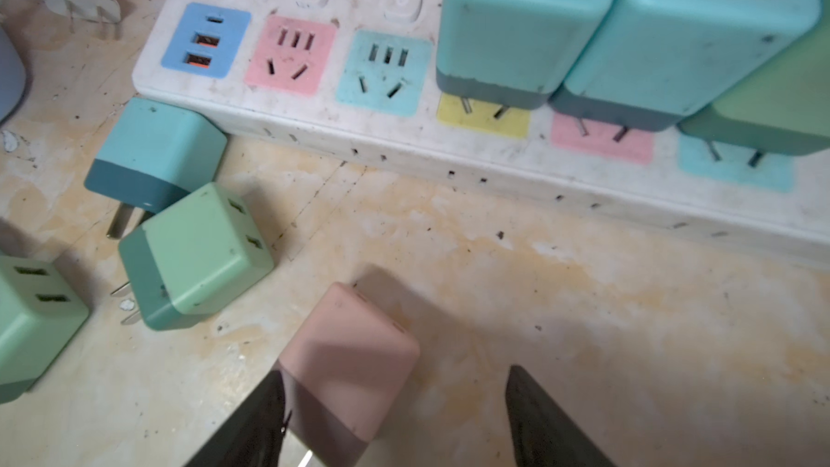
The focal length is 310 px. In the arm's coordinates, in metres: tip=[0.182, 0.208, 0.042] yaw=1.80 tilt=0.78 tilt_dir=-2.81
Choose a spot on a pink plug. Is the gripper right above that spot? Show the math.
Pink plug: at (348, 375)
Going straight down, the gripper lands at: (393, 387)
Offset right in the image ≈ -0.015 m
Offset up in the image ≈ 0.003 m
Image right, in the arm's axes = (cos(yaw), sin(yaw)) = (cos(1.80), sin(1.80)) = (-0.227, 0.974)
Image up, in the arm's axes = (-sin(yaw), cos(yaw)) = (-0.974, -0.227)
Move = offset right · image right + offset up · image up = -0.015 · (-0.227, 0.974) + 0.003 · (-0.974, -0.227) = (0.000, -0.015) m
New position = tip + move = (0.182, 0.208) + (0.000, -0.015) = (0.182, 0.193) m
Distance to move = √(0.000² + (-0.015)²) = 0.015 m
Lined up (within 0.02 m)? 0.015 < 0.02, so yes
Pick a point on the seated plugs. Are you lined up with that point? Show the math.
Seated plugs: at (616, 28)
Going straight down, the gripper lands at: (393, 387)
Offset right in the image ≈ 0.063 m
Offset up in the image ≈ 0.089 m
Image right, in the arm's axes = (cos(yaw), sin(yaw)) = (cos(1.80), sin(1.80)) = (-0.227, 0.974)
Image up, in the arm's axes = (-sin(yaw), cos(yaw)) = (-0.974, -0.227)
Move = offset right · image right + offset up · image up = 0.063 · (-0.227, 0.974) + 0.089 · (-0.974, -0.227) = (-0.101, 0.041) m
New position = tip + move = (0.182, 0.208) + (-0.101, 0.041) = (0.081, 0.249) m
Distance to move = √((-0.101)² + 0.041²) = 0.109 m
Lined up (within 0.02 m)? 0.109 ≥ 0.02, so no
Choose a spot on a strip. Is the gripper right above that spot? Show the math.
Strip: at (375, 134)
Going straight down, the gripper lands at: (393, 387)
Offset right in the image ≈ -0.007 m
Offset up in the image ≈ 0.086 m
Image right, in the arm's axes = (cos(yaw), sin(yaw)) = (cos(1.80), sin(1.80)) = (-0.227, 0.974)
Image up, in the arm's axes = (-sin(yaw), cos(yaw)) = (-0.974, -0.227)
Move = offset right · image right + offset up · image up = -0.007 · (-0.227, 0.974) + 0.086 · (-0.974, -0.227) = (-0.082, -0.026) m
New position = tip + move = (0.182, 0.208) + (-0.082, -0.026) = (0.100, 0.182) m
Distance to move = √((-0.082)² + (-0.026)²) = 0.086 m
Lined up (within 0.02 m)? 0.086 ≥ 0.02, so no
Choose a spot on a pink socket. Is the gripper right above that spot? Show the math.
Pink socket: at (290, 53)
Going straight down, the gripper lands at: (393, 387)
Offset right in the image ≈ -0.044 m
Offset up in the image ≈ 0.122 m
Image right, in the arm's axes = (cos(yaw), sin(yaw)) = (cos(1.80), sin(1.80)) = (-0.227, 0.974)
Image up, in the arm's axes = (-sin(yaw), cos(yaw)) = (-0.974, -0.227)
Move = offset right · image right + offset up · image up = -0.044 · (-0.227, 0.974) + 0.122 · (-0.974, -0.227) = (-0.109, -0.071) m
New position = tip + move = (0.182, 0.208) + (-0.109, -0.071) = (0.073, 0.137) m
Distance to move = √((-0.109)² + (-0.071)²) = 0.130 m
Lined up (within 0.02 m)? 0.130 ≥ 0.02, so no
